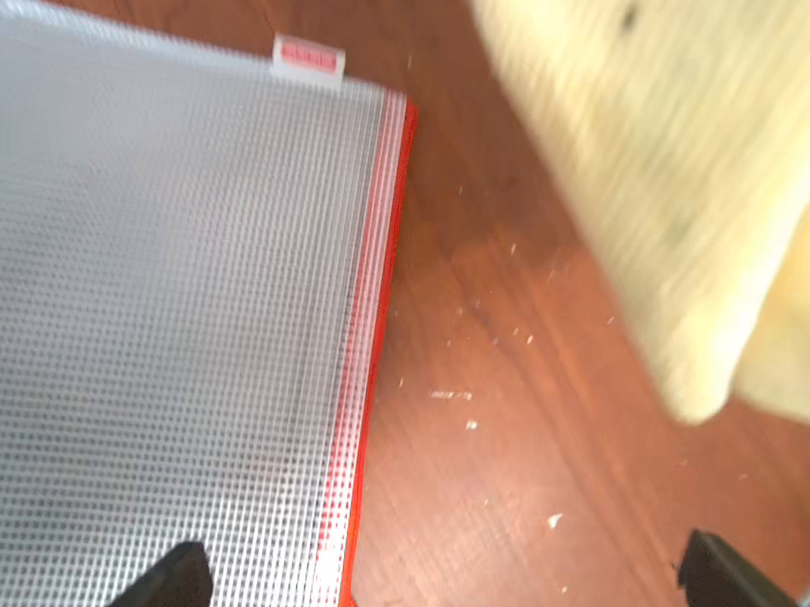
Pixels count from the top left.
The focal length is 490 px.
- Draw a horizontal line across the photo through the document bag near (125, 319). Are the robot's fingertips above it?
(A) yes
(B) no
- (B)
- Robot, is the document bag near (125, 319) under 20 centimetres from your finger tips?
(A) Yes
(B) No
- (A)
